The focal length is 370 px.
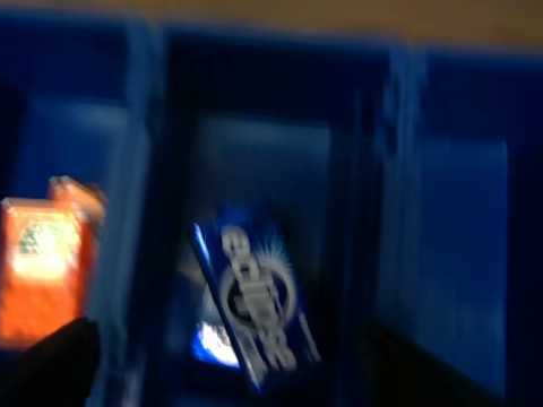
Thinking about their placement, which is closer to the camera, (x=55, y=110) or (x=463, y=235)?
(x=55, y=110)

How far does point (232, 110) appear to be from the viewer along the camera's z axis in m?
0.20

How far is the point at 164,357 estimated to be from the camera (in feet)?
0.58

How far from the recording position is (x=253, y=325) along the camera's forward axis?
0.15 m

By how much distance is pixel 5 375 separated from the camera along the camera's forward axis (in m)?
0.06

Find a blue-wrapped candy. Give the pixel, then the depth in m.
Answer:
[252,299], 0.157 m

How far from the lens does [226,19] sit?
0.23m

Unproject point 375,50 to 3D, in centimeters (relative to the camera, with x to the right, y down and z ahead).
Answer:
(4.0, -6.0, 15.1)

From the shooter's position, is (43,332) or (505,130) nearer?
(43,332)

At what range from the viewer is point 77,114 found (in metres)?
0.20

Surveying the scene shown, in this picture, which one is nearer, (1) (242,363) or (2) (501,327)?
(1) (242,363)

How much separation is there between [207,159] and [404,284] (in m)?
0.12

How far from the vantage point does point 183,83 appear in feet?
0.58

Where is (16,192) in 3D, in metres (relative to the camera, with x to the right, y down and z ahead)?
(-0.137, -0.006, 0.185)

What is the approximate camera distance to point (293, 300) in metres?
0.16

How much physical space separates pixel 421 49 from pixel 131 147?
11.9 centimetres

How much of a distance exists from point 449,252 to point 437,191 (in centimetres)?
3.6

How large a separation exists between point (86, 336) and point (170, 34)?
115 millimetres
